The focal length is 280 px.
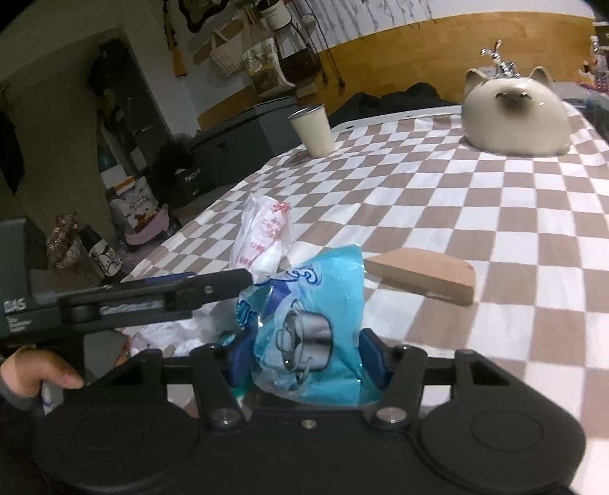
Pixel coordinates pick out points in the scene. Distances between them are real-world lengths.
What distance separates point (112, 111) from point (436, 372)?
2569 millimetres

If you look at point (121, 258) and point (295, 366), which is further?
point (121, 258)

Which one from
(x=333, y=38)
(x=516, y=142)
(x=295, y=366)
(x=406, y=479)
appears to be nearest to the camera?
(x=406, y=479)

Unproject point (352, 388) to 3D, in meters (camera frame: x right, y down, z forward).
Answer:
(0.018, 0.054, 0.115)

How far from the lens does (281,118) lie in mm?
1376

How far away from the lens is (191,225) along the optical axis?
1.619 feet

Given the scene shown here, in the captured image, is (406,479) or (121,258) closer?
(406,479)

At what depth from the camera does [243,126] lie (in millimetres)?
1340

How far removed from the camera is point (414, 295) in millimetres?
185

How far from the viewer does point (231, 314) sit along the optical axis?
194mm

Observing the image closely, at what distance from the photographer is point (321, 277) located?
0.14m

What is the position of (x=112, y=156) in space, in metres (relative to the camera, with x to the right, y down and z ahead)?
(-1.715, -0.932, 1.889)

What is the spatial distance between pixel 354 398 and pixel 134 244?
219.3 cm

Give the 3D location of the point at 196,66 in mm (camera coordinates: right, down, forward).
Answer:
(-851, -1480, 1617)

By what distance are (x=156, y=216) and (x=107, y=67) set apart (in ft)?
4.34

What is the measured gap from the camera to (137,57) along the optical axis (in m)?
1.44

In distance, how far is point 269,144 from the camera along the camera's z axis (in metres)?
1.34

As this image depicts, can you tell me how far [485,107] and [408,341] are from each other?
0.33 m

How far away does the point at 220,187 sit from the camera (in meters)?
1.73

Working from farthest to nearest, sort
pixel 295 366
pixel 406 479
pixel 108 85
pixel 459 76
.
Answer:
pixel 108 85
pixel 459 76
pixel 295 366
pixel 406 479

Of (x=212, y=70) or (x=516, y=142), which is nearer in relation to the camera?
(x=516, y=142)

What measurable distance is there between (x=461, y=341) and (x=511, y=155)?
0.30 m

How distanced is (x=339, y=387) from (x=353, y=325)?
28 mm
